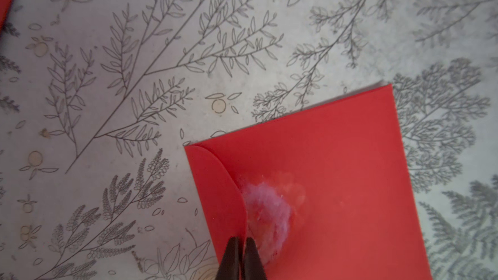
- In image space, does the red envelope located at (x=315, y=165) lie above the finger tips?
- yes
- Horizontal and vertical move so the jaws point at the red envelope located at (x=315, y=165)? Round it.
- right: 4 centimeters, up: 3 centimeters
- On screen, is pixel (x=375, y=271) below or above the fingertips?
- below
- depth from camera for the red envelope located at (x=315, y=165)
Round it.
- 10 centimeters
